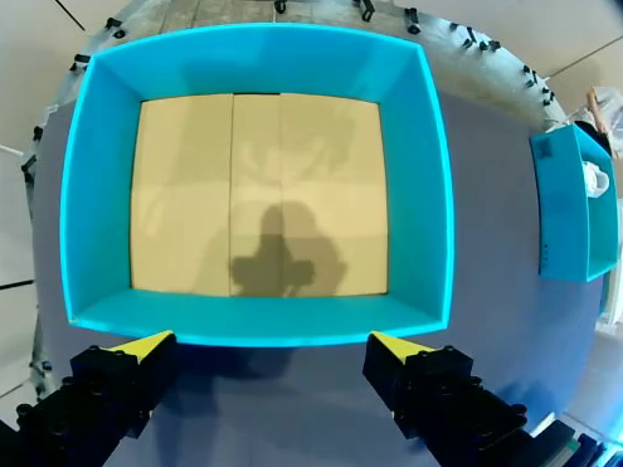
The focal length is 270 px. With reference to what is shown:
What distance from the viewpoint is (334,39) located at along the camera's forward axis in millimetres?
225

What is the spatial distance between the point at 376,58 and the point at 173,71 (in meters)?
0.246

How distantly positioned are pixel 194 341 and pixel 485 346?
49.8 cm

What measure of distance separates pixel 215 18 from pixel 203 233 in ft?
4.409

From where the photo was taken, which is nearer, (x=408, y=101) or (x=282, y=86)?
(x=408, y=101)

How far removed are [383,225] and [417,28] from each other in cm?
163.3

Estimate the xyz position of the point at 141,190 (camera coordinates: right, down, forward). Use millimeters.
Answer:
(-230, -60, 307)

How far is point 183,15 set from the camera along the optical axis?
0.952 m

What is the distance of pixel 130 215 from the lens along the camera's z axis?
0.998 feet

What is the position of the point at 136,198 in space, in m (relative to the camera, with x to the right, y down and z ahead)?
(-0.238, -0.050, 0.306)

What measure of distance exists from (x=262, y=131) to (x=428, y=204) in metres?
0.227

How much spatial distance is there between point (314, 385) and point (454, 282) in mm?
270

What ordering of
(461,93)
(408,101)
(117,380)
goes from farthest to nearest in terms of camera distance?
(461,93), (408,101), (117,380)

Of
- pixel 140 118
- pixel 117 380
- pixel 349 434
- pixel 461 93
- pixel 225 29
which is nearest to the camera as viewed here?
pixel 117 380

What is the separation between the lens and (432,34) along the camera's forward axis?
124.5 cm

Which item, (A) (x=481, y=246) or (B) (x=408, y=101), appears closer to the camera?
(B) (x=408, y=101)

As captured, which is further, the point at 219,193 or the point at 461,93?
the point at 461,93

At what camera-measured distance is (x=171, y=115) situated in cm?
31.2

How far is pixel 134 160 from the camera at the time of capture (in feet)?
0.998

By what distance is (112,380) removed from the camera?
49 millimetres

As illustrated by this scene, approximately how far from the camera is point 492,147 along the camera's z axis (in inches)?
15.86

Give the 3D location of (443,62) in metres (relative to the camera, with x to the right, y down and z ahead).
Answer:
(0.858, -1.034, 1.245)

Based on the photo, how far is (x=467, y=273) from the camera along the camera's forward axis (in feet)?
1.271
